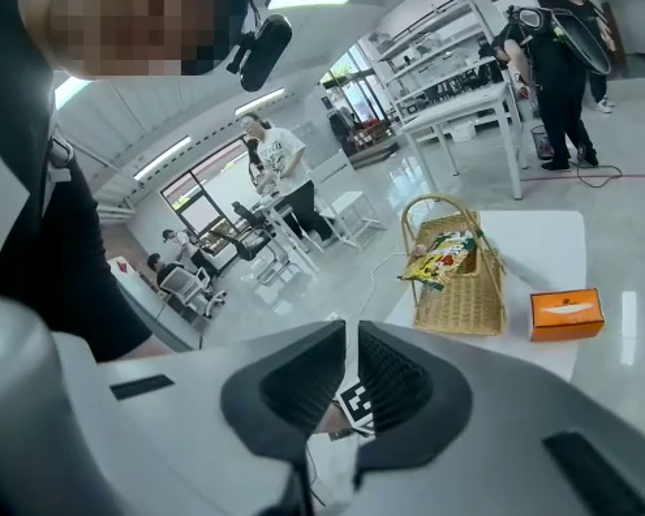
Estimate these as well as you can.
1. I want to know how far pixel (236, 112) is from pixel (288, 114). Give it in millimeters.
1835mm
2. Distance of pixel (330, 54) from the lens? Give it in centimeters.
304.0cm
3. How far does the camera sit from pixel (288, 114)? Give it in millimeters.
4327mm
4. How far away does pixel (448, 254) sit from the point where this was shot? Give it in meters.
0.325m
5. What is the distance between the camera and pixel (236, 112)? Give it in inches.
118.6in
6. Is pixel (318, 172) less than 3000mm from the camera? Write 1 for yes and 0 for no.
1
